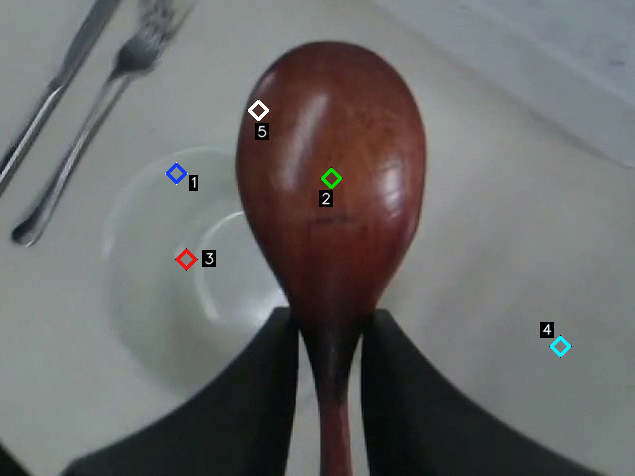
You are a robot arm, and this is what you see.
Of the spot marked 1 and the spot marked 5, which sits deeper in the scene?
The spot marked 1
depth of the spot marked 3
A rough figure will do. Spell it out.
Two hundred eighty-five millimetres
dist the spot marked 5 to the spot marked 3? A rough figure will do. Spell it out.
One hundred ninety-two millimetres
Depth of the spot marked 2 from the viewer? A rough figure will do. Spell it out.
One hundred one millimetres
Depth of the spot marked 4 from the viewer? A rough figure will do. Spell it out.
Two hundred forty-seven millimetres
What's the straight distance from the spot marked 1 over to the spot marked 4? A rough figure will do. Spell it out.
Two hundred seven millimetres
